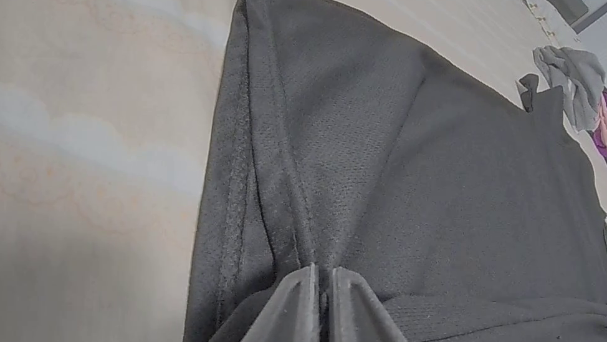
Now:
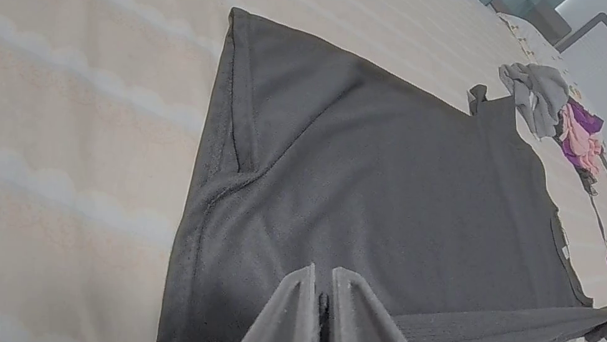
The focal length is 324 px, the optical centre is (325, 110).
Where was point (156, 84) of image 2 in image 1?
[110, 104]
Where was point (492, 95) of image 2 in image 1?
[541, 86]
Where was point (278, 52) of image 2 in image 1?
[316, 36]
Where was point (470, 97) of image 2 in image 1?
[520, 88]
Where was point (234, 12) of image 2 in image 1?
out of view
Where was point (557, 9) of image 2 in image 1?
out of view
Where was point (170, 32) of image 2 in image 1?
[140, 5]
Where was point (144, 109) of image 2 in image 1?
[87, 158]
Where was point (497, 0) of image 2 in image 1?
out of view
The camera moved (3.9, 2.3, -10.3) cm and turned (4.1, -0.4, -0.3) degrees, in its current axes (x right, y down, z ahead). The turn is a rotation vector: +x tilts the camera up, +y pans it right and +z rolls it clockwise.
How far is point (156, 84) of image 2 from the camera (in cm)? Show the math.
Same point in image 1: (110, 104)
Lens distortion: too large to triangulate
Estimated depth: about 21.0 cm
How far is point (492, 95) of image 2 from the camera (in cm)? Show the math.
Same point in image 1: (541, 86)
Lens distortion: too large to triangulate
Estimated depth: about 64.4 cm
